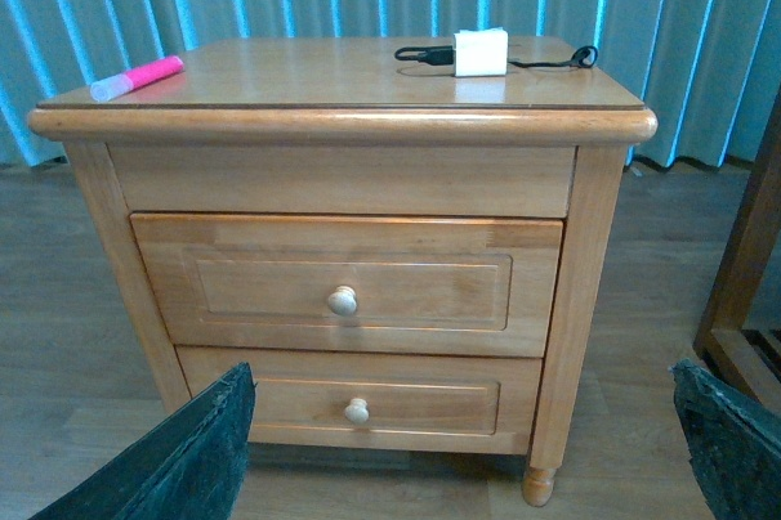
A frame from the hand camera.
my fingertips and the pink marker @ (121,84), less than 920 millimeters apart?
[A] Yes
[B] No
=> A
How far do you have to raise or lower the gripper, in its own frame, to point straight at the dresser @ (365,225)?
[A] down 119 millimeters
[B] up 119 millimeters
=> A
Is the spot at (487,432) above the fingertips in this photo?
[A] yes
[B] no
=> B
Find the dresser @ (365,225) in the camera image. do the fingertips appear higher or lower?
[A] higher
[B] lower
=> B
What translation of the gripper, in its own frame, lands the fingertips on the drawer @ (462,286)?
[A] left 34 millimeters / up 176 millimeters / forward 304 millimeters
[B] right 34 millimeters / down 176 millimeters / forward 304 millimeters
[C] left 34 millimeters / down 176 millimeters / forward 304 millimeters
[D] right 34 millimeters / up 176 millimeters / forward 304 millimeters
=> B
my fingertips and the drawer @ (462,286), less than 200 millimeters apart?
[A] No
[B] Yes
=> A
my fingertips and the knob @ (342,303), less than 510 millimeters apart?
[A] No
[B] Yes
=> B
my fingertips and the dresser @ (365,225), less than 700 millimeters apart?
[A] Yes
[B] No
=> A
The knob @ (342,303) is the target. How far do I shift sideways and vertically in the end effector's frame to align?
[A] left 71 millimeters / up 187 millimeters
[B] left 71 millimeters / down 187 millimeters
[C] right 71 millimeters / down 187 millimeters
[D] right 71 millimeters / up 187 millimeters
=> B
